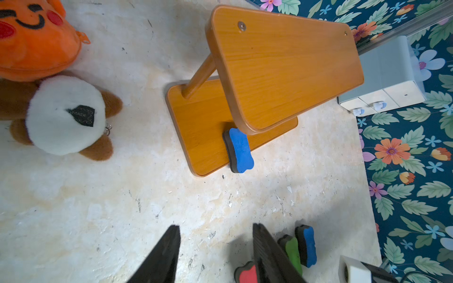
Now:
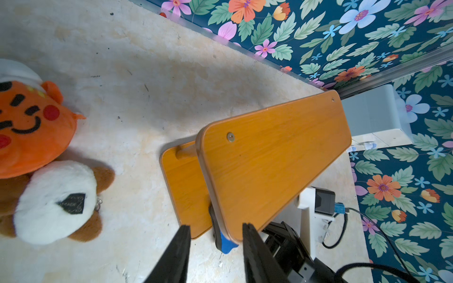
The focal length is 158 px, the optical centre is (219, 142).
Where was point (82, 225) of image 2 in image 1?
[94, 143]
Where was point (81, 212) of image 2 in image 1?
[91, 125]
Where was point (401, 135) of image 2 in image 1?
[414, 89]
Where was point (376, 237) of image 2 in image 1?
[383, 201]
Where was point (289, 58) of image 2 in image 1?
[296, 12]
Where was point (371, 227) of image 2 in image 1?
[378, 192]
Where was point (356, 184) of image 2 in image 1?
[363, 150]
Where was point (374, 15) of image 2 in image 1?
out of view
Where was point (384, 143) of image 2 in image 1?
[395, 102]
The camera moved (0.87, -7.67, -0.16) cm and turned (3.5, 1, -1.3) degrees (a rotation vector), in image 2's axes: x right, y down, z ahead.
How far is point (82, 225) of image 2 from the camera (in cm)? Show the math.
Same point in image 1: (94, 143)
Lens distortion: small, but non-square pixels can throw off triangulation
Estimated depth ≈ 17.1 cm
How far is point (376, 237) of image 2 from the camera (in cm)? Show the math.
Same point in image 1: (383, 201)
Lens distortion: small, but non-square pixels can throw off triangulation
Estimated depth ≈ 59.7 cm
